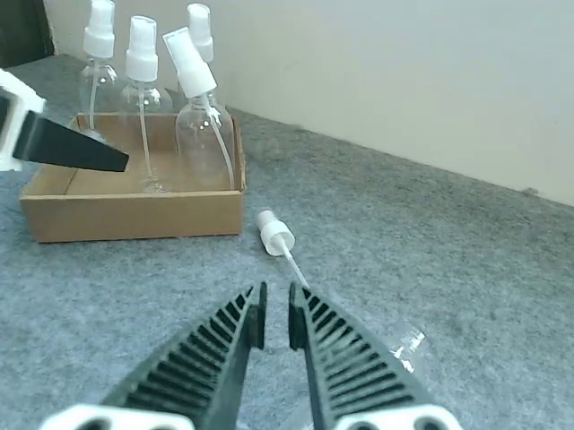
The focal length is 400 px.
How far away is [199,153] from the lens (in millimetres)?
298

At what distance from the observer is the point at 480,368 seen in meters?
0.24

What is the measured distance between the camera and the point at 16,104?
0.19 m

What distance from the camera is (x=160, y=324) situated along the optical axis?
9.79 inches

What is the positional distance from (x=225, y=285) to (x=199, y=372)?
0.19 m

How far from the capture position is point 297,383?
0.22 meters

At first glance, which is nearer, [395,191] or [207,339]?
[207,339]

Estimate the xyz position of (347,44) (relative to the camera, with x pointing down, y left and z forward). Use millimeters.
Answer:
(-182, -53, 430)

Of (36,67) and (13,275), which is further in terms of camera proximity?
(36,67)

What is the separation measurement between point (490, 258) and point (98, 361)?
0.29 m

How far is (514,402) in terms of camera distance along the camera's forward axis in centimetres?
22.5

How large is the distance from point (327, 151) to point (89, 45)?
24.9cm

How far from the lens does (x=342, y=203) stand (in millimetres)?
373

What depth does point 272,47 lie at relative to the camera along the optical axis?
0.47 m

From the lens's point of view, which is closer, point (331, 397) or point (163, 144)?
point (331, 397)

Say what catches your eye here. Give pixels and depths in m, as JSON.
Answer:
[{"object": "capless bottle", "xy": [404, 344], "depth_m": 0.251}]

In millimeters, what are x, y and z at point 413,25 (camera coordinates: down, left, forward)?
(-183, -112, 391)

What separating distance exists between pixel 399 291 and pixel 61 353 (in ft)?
0.70
